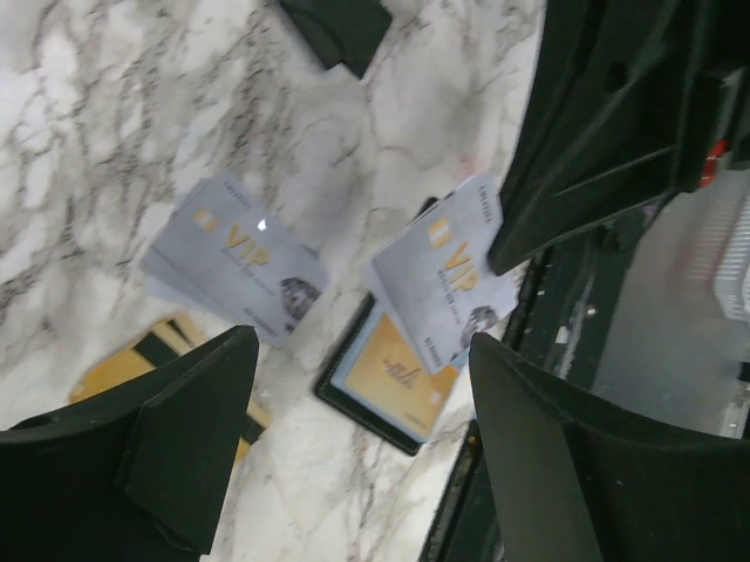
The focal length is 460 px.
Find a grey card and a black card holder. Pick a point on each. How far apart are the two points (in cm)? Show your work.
Grey card: at (223, 252), depth ≈ 24.1 cm
Black card holder: at (334, 397), depth ≈ 28.3 cm
Difference in the image plane ≈ 10.2 cm
Depth difference = 28.3 - 24.1 = 4.2 cm
Distance = √(difference in the image plane² + depth difference²) = √(10.2² + 4.2²) = 11.0 cm
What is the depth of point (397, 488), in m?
0.329
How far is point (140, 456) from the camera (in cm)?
7.9
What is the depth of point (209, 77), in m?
0.235
